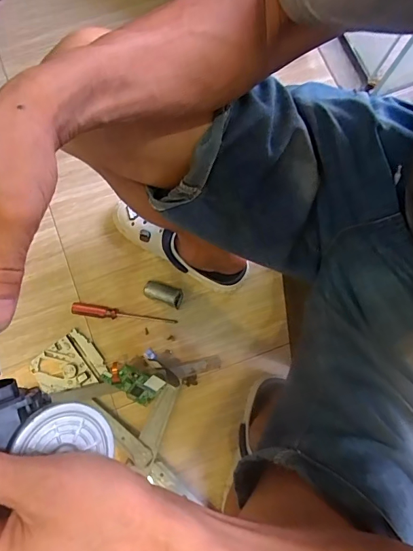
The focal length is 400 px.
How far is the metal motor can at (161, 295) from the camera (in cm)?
76.2
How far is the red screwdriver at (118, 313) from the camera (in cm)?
75.9
